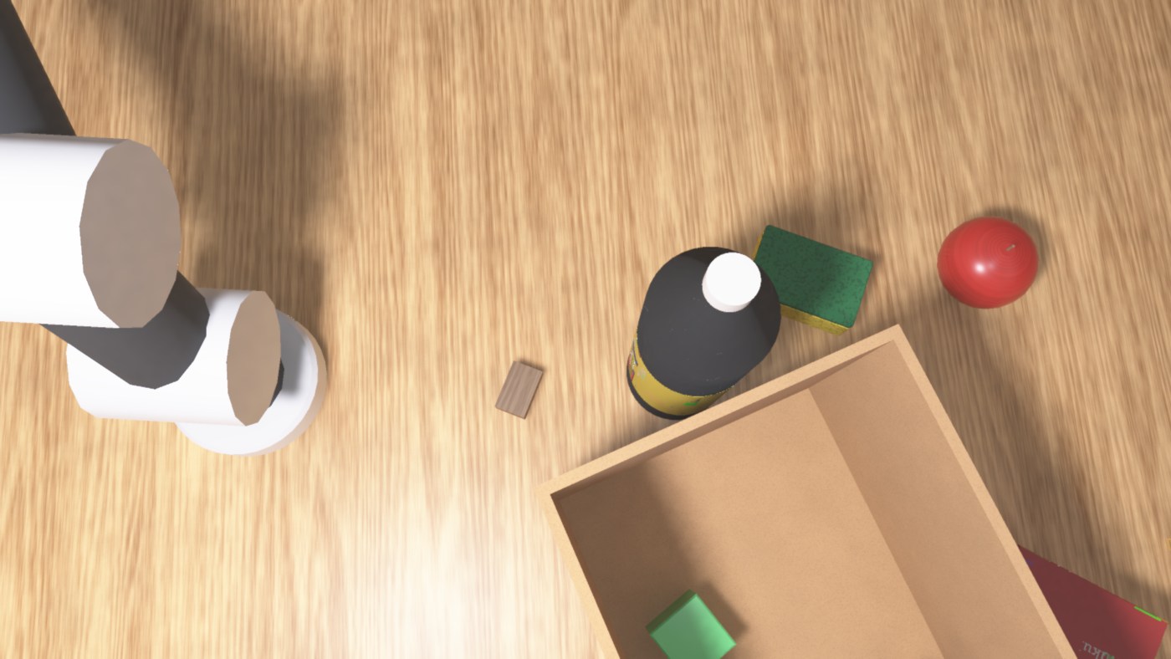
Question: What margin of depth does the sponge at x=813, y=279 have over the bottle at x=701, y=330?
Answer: about 24.6 centimetres

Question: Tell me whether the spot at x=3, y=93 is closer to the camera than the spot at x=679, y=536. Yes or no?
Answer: yes

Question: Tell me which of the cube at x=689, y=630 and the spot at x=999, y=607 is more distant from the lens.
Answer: the cube at x=689, y=630

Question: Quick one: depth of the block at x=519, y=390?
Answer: about 75.6 centimetres

